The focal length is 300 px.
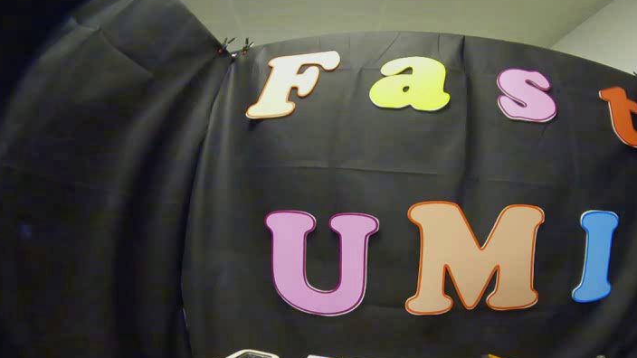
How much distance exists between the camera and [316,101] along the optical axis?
864mm

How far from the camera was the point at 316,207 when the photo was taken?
76.2cm

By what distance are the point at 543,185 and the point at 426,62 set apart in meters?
0.551

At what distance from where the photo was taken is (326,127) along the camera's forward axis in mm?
823

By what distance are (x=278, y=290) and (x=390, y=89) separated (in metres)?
0.724

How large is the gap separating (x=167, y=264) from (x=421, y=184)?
78.1 cm

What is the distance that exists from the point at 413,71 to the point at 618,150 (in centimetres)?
72.4

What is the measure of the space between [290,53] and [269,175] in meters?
0.529

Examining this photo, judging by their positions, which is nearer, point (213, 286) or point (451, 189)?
point (451, 189)

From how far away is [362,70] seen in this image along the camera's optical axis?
858mm

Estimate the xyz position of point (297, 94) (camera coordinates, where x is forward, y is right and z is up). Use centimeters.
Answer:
(89.4, -8.2, 30.6)

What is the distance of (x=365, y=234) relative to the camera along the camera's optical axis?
69.3 centimetres

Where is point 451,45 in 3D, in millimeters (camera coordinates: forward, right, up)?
(805, 387, 533)

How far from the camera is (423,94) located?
773mm

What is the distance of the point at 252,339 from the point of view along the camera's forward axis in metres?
0.710

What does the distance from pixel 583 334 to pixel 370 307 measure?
639mm

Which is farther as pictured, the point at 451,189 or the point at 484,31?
the point at 484,31

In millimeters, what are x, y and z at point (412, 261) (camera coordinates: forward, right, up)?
(642, 222, -227)

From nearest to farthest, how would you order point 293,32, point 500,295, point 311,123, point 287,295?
point 500,295 < point 287,295 < point 311,123 < point 293,32

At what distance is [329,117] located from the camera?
2.726 feet

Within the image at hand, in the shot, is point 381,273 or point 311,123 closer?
point 381,273

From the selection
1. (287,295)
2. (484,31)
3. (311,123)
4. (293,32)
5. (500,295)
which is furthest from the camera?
(293,32)

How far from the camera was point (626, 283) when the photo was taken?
1.349ft
